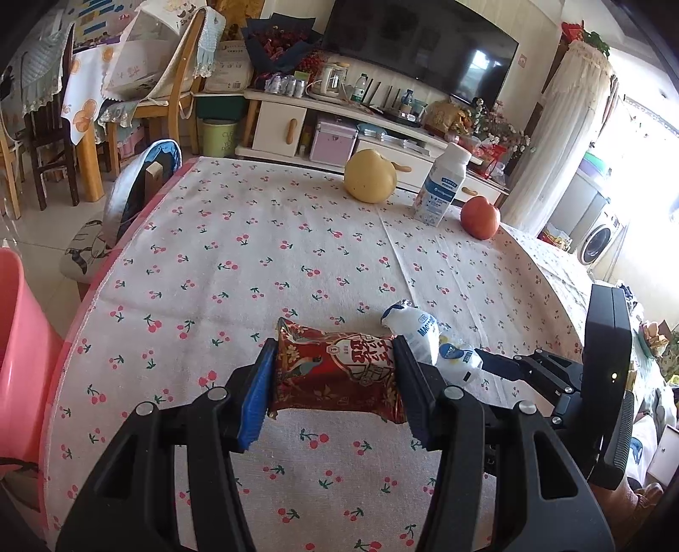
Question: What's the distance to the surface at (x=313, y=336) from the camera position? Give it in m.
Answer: about 0.113 m

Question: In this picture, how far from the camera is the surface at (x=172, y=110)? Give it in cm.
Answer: about 84.9 cm

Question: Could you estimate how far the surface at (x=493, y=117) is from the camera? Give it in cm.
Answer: about 131.6 cm

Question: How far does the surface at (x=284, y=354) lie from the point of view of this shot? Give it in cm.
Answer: about 10.4 cm

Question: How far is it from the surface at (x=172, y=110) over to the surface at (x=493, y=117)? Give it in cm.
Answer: about 195.4 cm

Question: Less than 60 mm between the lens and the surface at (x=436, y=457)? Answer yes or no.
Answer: no

